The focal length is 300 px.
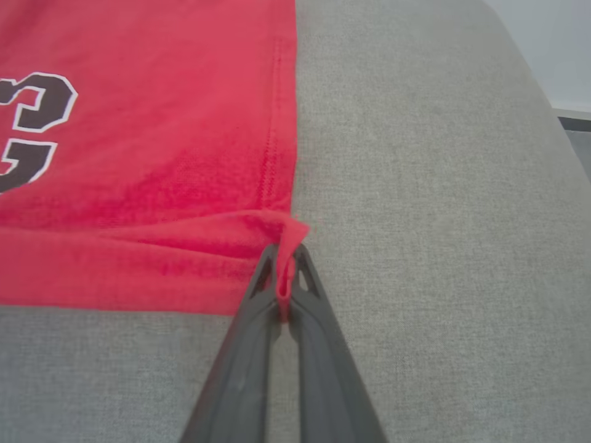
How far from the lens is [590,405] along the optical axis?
152mm

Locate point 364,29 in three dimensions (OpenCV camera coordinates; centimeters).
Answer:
(5.7, -15.8, 24.5)

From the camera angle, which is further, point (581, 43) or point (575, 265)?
point (581, 43)

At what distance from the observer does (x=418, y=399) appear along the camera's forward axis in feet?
0.478

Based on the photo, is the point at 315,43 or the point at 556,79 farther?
the point at 556,79

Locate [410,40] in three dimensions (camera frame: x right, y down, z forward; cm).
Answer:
(9.5, -14.9, 24.6)

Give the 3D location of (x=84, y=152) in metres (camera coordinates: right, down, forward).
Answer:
(-0.114, -0.037, 0.160)

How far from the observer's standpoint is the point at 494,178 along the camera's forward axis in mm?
195

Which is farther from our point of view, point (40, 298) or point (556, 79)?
point (556, 79)

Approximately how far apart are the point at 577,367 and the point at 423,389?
0.090m

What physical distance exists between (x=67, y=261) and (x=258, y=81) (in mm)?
148

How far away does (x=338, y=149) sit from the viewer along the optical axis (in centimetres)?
18.8

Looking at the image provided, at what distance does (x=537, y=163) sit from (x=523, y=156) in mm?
10

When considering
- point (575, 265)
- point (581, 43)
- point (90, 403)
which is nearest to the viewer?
point (90, 403)

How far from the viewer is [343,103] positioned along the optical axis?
205 mm

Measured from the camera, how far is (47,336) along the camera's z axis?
134 millimetres

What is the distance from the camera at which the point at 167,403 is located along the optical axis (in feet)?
0.437

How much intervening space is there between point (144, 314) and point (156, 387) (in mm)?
33

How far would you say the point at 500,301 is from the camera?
0.536ft

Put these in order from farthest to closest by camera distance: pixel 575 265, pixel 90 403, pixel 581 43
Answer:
pixel 581 43 > pixel 575 265 > pixel 90 403

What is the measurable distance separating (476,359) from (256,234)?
12.9 cm

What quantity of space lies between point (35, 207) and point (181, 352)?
101mm

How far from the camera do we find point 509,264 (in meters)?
0.171
